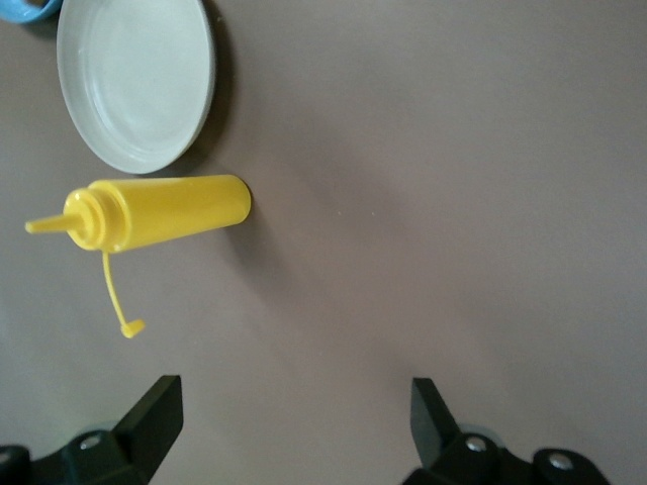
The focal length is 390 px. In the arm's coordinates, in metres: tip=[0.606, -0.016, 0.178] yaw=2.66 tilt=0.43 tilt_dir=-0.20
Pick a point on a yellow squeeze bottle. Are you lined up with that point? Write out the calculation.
Yellow squeeze bottle: pixel (113, 216)
Spot straight below the gripper: (396, 270)
Gap right in the image: about -0.145 m
Gap up in the image: about 0.059 m
Image right, in the arm's axes = (cos(yaw), sin(yaw)) = (cos(2.66), sin(2.66)) = (-0.886, 0.463)
Image up, in the arm's axes = (-sin(yaw), cos(yaw)) = (-0.463, -0.886)
Move = gap right * image right + gap up * image up = -0.145 * (-0.886, 0.463) + 0.059 * (-0.463, -0.886) = (0.101, -0.119) m
New position = tip + move = (0.606, -0.016) + (0.101, -0.119) = (0.707, -0.135) m
Length of the move = sqrt(0.101^2 + (-0.119)^2) = 0.156 m
Lined up (within 0.02 m)? 0.156 >= 0.02, so no
